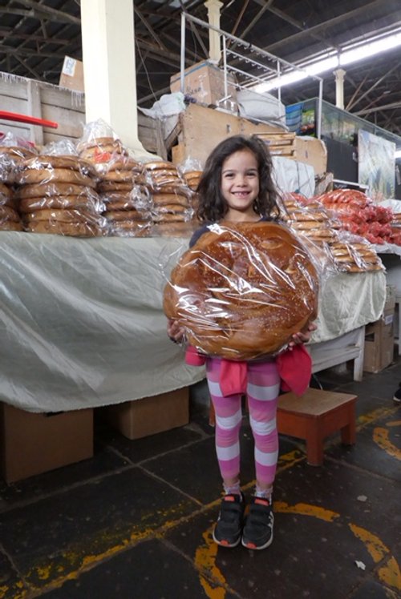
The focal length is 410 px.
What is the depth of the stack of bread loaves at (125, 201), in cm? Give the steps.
Endpoints: (117, 159), (135, 236)
Real span ≈ 39.2 cm
Apparent span = √((135 - 117)² + (236 - 159)²) = 79 px
Distance = focal length · real span / apparent span = 410 · 39.2 / 79 = 203.4 cm
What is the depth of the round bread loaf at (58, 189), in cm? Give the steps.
Endpoints: (18, 191), (94, 189)
Real span ≈ 31.7 cm
Apparent span = √((94 - 18)² + (191 - 189)²) = 76 px
Distance = focal length · real span / apparent span = 410 · 31.7 / 76 = 171.0 cm
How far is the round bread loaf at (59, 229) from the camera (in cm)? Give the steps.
Endpoints: (26, 226), (102, 232)
Real span ≈ 31.8 cm
Apparent span = √((102 - 26)² + (232 - 226)²) = 76 px
Distance = focal length · real span / apparent span = 410 · 31.8 / 76 = 171.6 cm
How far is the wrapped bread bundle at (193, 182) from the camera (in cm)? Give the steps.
Endpoints: (193, 170), (193, 192)
Real span ≈ 13.0 cm
Apparent span = 192 - 170 = 22 px
Distance = focal length · real span / apparent span = 410 · 13.0 / 22 = 242.3 cm
